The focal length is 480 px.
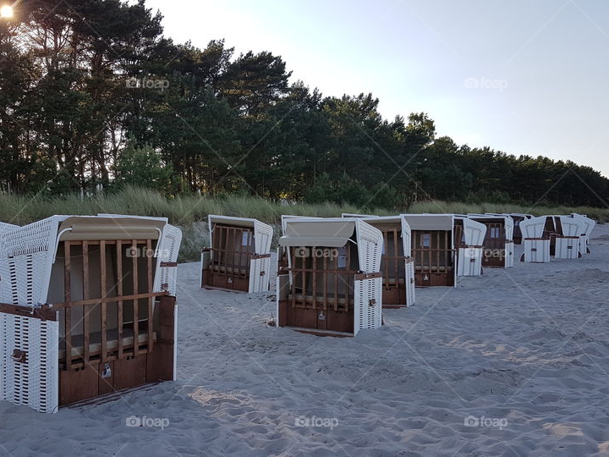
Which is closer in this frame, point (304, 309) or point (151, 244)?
point (151, 244)

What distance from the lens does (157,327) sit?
5.44m

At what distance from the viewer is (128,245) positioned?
529 centimetres

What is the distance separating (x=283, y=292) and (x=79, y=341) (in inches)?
158

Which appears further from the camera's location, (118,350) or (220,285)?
(220,285)

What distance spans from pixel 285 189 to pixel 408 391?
111ft

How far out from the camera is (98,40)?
94.1 ft

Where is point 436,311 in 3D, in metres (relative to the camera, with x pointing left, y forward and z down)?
(-2.78, 10.13, 1.73)

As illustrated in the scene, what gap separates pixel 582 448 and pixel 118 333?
4.39 metres

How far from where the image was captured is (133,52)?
3032cm

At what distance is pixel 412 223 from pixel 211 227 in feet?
18.1

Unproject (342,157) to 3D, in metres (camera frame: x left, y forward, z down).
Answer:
(-3.58, 44.75, -6.58)

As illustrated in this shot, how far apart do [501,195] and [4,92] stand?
168 feet

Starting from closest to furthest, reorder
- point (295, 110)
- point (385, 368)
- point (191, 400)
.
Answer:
1. point (191, 400)
2. point (385, 368)
3. point (295, 110)

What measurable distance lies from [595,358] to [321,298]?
13.4 ft

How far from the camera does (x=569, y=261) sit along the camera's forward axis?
2035 centimetres

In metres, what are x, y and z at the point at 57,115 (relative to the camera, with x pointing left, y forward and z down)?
(12.37, 24.02, -5.67)

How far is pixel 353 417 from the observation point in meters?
4.67

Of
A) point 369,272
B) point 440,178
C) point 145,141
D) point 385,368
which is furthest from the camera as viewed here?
point 440,178

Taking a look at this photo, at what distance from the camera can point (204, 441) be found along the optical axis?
163 inches

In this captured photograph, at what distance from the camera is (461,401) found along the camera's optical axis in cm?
507

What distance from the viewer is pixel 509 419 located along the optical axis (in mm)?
4569

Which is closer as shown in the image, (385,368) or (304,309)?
(385,368)
